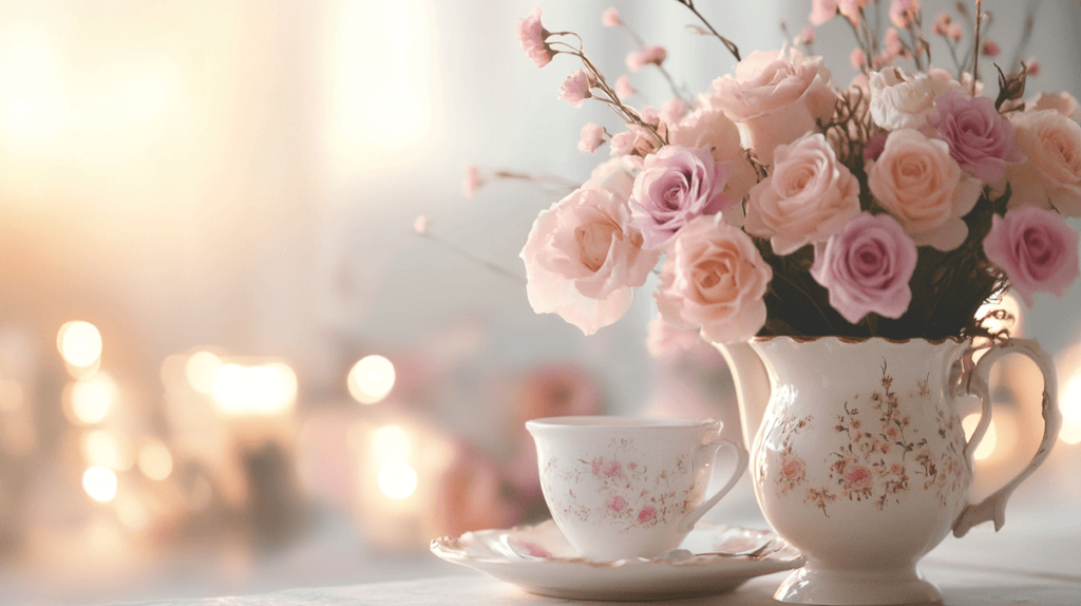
Q: What's the grasp width for the pink rose near column 585, row 260?
A: 0.057 meters, roughly.
Q: What is the maximum extent of the white saucer near column 617, row 578?
A: close to 0.159 meters
Q: Give the depth of the white saucer near column 617, row 578 relative to the camera.
A: Roughly 0.563 meters from the viewpoint.
Q: What is the distance between the pink rose near column 585, row 260 and the white saucer near column 617, row 578, measured point to point?
A: It's about 0.134 meters.
